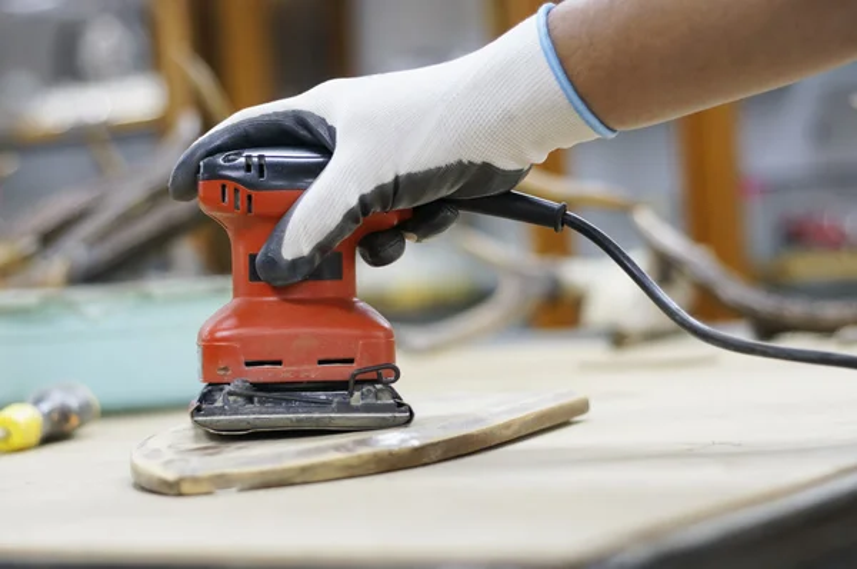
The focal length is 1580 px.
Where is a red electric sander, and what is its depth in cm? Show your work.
Pixel: (289, 323)
Opposite edges: (249, 152), (317, 429)
Apparent size = sqrt((317 - 249)**2 + (429 - 152)**2) = 285 px
True size ~ 14.5 cm
Distance = focal length * true size / apparent size = 1580 * 14.5 / 285 = 80.4 cm
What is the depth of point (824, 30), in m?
0.736
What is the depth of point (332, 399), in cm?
79.5
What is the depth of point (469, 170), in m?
0.809
